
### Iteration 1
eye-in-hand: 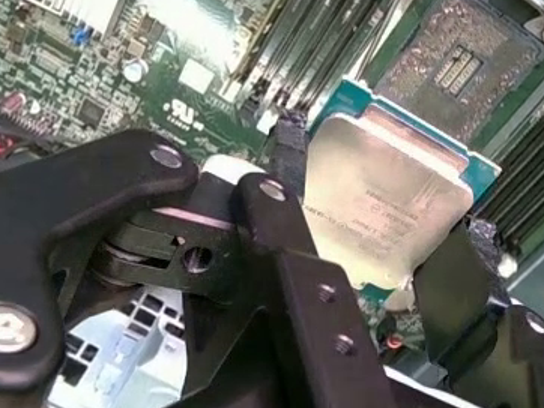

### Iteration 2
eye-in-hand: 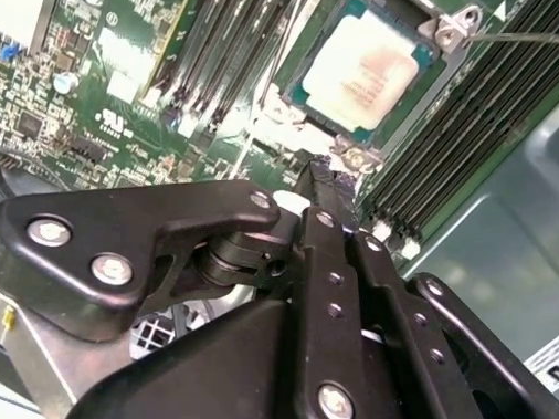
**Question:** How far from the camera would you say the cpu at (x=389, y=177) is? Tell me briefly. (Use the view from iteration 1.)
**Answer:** Estimated at 5.6in.

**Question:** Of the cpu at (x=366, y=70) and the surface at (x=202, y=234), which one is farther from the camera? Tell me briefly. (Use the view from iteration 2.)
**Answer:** The cpu at (x=366, y=70), I'd say.

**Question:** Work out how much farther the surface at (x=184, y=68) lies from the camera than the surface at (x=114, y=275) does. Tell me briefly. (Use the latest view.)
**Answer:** Around 5.5in, I think.

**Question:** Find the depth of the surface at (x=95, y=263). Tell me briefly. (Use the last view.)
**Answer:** 2.7in or so.

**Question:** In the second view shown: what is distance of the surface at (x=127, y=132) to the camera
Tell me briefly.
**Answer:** It's about 9.2in away.

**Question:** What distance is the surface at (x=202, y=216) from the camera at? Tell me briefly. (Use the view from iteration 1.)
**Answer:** Roughly 4.1in from the viewpoint.

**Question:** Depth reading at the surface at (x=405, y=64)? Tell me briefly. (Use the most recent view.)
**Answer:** Roughly 7.9in.

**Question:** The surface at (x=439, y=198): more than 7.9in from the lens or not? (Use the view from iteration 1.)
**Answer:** No.

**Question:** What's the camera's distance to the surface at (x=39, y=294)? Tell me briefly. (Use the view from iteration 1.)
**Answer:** Maybe 2.7in.

